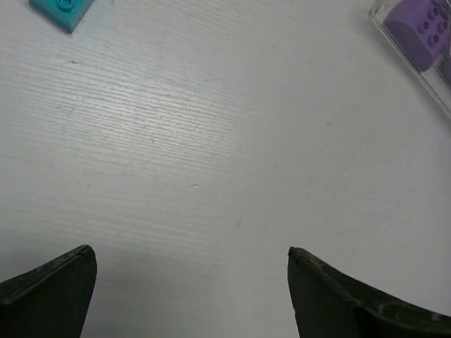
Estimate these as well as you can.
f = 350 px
If a printed copy of the photo were rotated by 180 degrees once, where would the purple plastic brick at x=416, y=24 be, right or left? Left
Suppose the image were accidentally flipped horizontally. Would the studs-up teal brick at x=64, y=15 then show up to the left or right of the purple plastic brick at x=416, y=24? Right
To slide the studs-up teal brick at x=64, y=15 toward the centre of the photo, which side of it should I push, left or right? Left
